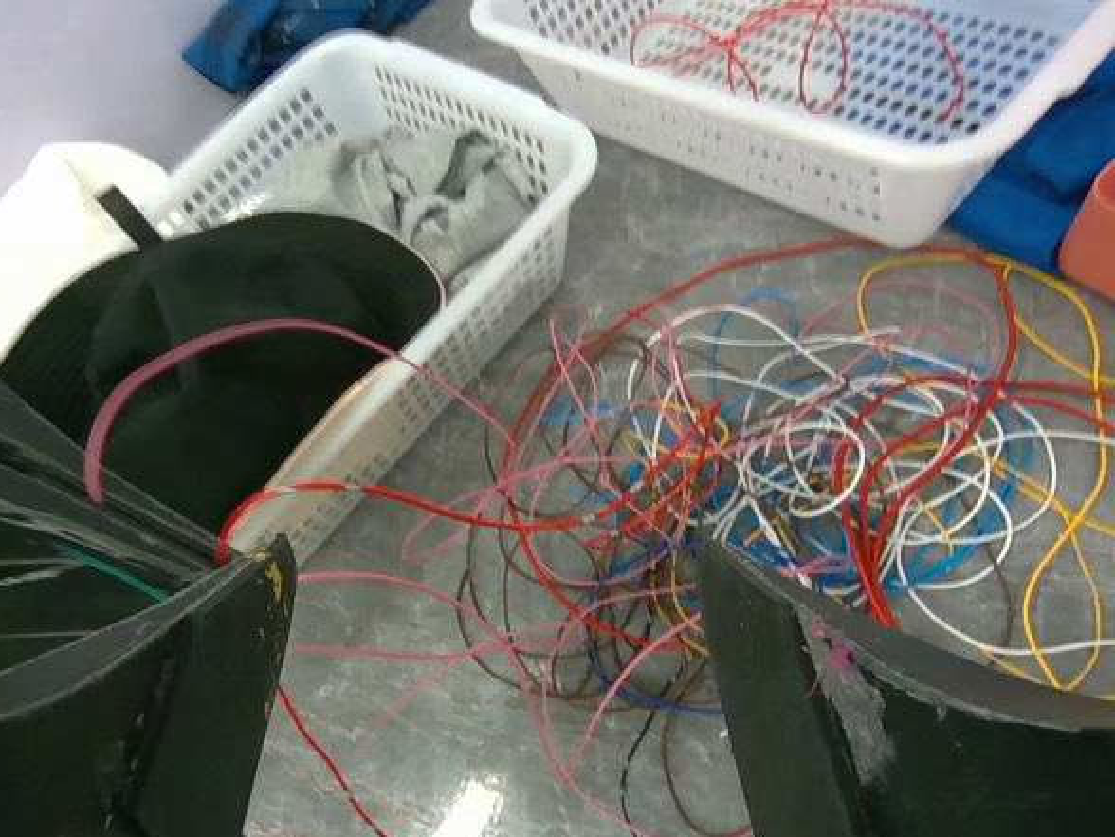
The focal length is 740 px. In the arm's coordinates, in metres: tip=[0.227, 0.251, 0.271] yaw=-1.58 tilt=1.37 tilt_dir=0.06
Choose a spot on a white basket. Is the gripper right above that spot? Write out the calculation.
White basket: pixel (873, 166)
Going straight down, the gripper lands at: (654, 735)
Error right in the picture ≈ 0.137 m
Error up in the picture ≈ 0.227 m
Picture right, in the arm's axes = (cos(yaw), sin(yaw)) = (cos(-1.58), sin(-1.58)) = (-0.009, -1.000)
Picture up, in the arm's axes = (-sin(yaw), cos(yaw)) = (1.000, -0.009)
Move = error right × picture right + error up × picture up = 0.137 × (-0.009, -1.000) + 0.227 × (1.000, -0.009) = (0.226, -0.139) m
New position = tip + move = (0.227, 0.251) + (0.226, -0.139) = (0.453, 0.112) m
Length of the move = √(0.226² + (-0.139)²) = 0.265 m
Lined up (within 0.02 m)? 0.265 ≥ 0.02, so no
